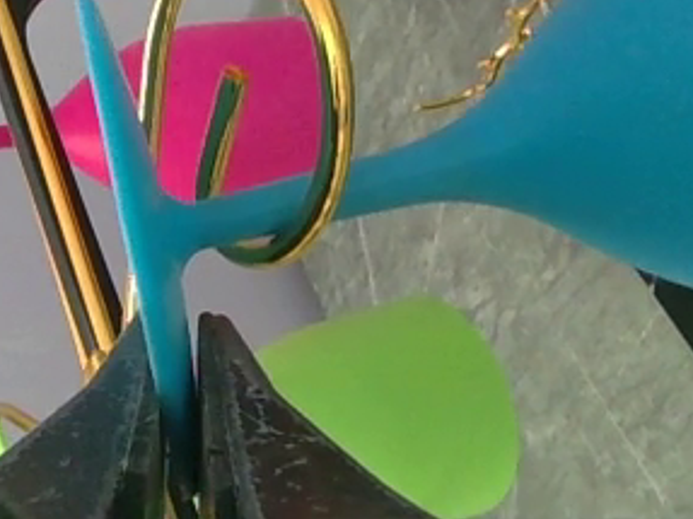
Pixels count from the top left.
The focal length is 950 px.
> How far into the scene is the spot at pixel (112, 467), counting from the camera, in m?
The camera is 0.083 m from the spot at pixel (112, 467).
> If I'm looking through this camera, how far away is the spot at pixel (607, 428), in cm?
Around 47.7 cm.
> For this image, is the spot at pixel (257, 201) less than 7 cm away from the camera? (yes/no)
No
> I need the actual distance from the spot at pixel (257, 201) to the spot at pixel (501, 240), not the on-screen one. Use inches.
I'd say 15.2 in.
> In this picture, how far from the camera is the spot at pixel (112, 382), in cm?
10.5 cm, roughly.
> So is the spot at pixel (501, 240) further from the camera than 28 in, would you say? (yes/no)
No
